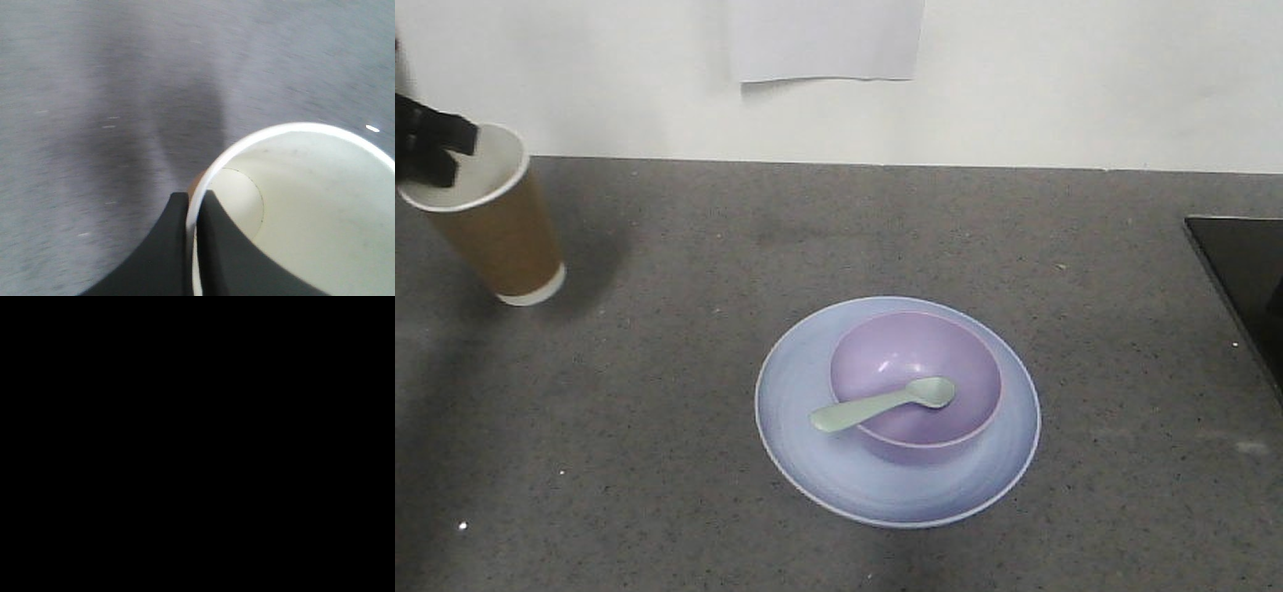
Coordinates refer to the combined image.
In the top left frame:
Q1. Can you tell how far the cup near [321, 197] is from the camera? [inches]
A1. Approx. 6 in.

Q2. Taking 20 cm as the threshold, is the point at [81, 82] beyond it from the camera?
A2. Yes.

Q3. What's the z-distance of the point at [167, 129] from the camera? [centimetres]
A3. Approx. 32 cm.

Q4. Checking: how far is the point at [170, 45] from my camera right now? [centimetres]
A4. Approx. 35 cm.

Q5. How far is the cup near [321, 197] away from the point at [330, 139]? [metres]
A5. Approx. 0.04 m.

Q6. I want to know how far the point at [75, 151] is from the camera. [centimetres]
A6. Approx. 30 cm.

